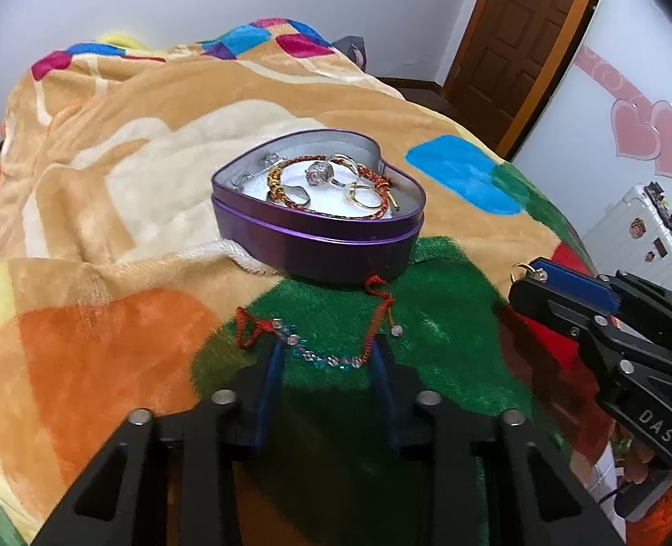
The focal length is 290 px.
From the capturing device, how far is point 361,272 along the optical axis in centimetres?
12.3

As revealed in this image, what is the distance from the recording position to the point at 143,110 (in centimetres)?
17.6

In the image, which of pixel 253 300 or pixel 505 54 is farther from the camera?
pixel 505 54

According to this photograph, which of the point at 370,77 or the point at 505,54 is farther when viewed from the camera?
the point at 505,54

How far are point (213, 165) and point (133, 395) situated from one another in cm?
15.2

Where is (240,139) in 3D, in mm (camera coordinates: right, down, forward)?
(-71, -101, 194)

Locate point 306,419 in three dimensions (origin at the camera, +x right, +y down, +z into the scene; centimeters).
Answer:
(-1.1, 5.5, 9.8)

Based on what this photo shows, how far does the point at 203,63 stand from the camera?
0.217 m

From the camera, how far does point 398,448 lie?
2.53 inches

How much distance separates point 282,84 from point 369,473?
0.296m

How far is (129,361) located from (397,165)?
0.200 meters

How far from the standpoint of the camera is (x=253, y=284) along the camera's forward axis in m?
0.128

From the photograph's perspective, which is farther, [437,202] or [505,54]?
[505,54]

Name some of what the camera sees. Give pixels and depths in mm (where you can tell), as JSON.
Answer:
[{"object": "beaded red-cord bracelet", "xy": [332, 362]}, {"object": "purple heart-shaped tin", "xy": [317, 244], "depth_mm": 112}, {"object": "braided bracelet", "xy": [327, 180]}]

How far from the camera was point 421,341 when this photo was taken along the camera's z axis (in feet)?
0.402

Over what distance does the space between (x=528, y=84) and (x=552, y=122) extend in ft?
2.384

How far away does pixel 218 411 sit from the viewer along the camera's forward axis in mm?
70

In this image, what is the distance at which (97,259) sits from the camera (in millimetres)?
119
